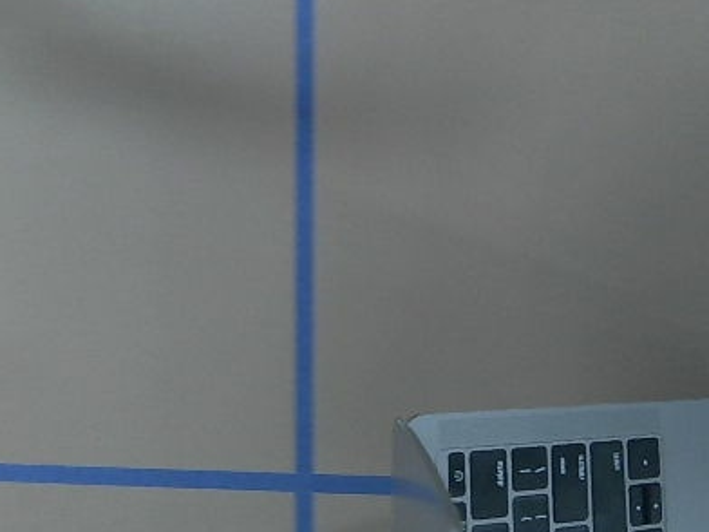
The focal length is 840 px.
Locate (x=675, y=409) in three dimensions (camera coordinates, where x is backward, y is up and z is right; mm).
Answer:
(-359, -63, 140)

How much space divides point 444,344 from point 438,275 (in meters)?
0.036

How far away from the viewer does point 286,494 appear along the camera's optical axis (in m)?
0.438

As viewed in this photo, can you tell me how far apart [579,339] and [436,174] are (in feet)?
0.368

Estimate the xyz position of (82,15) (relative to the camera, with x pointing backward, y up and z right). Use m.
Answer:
(-0.483, 0.138, -0.151)

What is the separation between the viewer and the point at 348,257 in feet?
1.456

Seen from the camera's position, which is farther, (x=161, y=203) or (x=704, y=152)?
(x=161, y=203)

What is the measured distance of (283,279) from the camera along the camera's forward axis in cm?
44.9

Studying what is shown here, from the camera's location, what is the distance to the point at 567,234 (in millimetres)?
428

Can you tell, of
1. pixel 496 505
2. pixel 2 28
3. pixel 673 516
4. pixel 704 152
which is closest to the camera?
pixel 496 505

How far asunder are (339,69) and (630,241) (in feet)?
0.578

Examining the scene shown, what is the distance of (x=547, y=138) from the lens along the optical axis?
434 millimetres

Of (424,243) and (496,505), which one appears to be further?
(424,243)

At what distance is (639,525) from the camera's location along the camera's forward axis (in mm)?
347

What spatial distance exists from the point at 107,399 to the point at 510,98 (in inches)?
10.56

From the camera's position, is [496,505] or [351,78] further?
[351,78]

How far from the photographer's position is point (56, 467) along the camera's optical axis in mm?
459

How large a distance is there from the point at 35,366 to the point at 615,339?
1.026 ft

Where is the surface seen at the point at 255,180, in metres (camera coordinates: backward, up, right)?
(-0.457, 0.046, -0.053)

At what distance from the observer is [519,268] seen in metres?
0.429

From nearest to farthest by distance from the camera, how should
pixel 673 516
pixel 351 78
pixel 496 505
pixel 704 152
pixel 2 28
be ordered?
pixel 496 505
pixel 673 516
pixel 704 152
pixel 351 78
pixel 2 28

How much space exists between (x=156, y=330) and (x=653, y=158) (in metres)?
0.275

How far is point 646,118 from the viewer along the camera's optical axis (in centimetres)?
42.8
